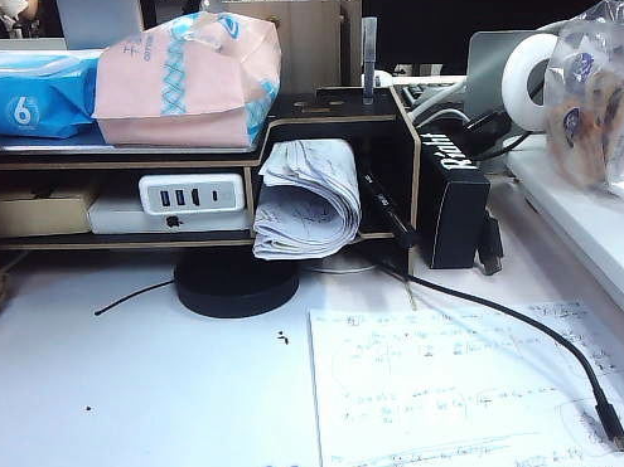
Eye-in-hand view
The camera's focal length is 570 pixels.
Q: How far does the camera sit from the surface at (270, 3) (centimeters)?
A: The distance between the camera and the surface at (270, 3) comes out to 58.6 cm.
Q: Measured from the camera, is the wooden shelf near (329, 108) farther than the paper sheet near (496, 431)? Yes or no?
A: yes
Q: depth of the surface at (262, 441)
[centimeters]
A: The range from the camera to the surface at (262, 441) is 31.9 cm.
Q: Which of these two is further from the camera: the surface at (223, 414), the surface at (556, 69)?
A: Between the surface at (223, 414) and the surface at (556, 69), the one lying at greater depth is the surface at (556, 69).
